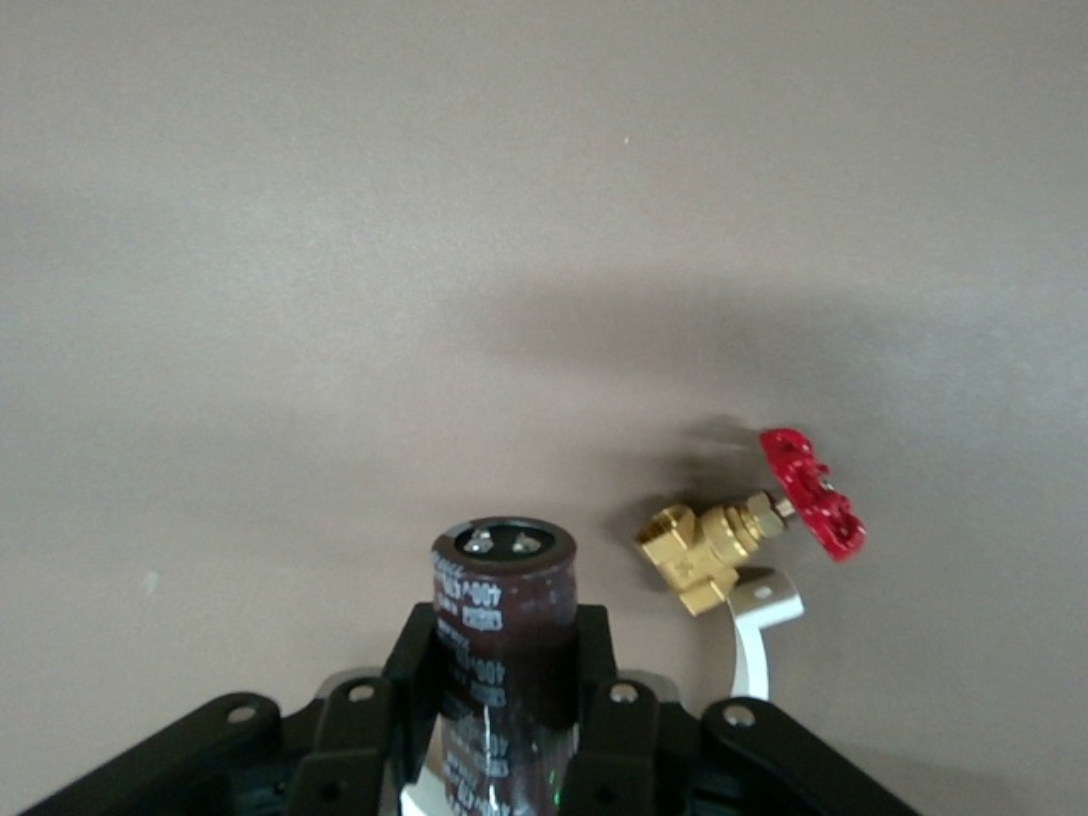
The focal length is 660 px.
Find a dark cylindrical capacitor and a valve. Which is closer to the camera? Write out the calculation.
Dark cylindrical capacitor: pixel (504, 570), depth: about 12.4 cm
Valve: pixel (697, 551), depth: about 23.9 cm
Depths: 12.4 < 23.9
Answer: dark cylindrical capacitor
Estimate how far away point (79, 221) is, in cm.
25.1
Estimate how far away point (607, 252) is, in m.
0.247
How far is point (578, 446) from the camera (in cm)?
25.9
